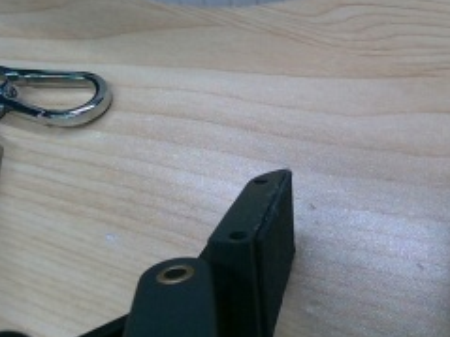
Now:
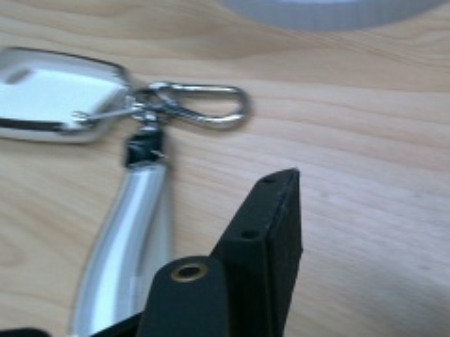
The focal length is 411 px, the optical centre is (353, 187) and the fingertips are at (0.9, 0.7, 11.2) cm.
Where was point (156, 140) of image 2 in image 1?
out of view
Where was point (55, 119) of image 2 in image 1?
out of view
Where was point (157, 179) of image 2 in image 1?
out of view
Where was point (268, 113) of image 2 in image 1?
[132, 106]
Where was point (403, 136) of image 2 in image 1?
[300, 132]
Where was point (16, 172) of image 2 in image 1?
out of view
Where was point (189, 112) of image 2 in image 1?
[27, 105]
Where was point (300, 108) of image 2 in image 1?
[174, 99]
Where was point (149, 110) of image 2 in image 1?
out of view
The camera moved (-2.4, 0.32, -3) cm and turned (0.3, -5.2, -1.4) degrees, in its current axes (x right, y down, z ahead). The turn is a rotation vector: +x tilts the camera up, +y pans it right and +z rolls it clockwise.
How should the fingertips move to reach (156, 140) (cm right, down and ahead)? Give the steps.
Same point in image 1: out of view, so can't triangulate
Depth by eye ≈ 15.6 cm
Right of the camera = (x - centre x) × depth / focal length = (156 - 353) × 15.6 / 411 = -7.5 cm
Down from the camera = (y - centre y) × depth / focal length = (140 - 187) × 15.6 / 411 = -1.8 cm
From the fingertips = (right, down, depth) - fingertips = (-7.5, -1.8, 15.6) - (0.9, 0.7, 11.2) = (-8.4, -2.5, 4.4) cm
Between the fingers? no
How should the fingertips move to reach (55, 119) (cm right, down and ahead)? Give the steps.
Same point in image 1: out of view, so can't triangulate
Depth by eye ≈ 16.1 cm
Right of the camera = (x - centre x) × depth / focal length = (55 - 353) × 16.1 / 411 = -11.7 cm
Down from the camera = (y - centre y) × depth / focal length = (119 - 187) × 16.1 / 411 = -2.7 cm
From the fingertips = (right, down, depth) - fingertips = (-11.7, -2.7, 16.1) - (0.9, 0.7, 11.2) = (-12.6, -3.4, 4.9) cm
Between the fingers? no
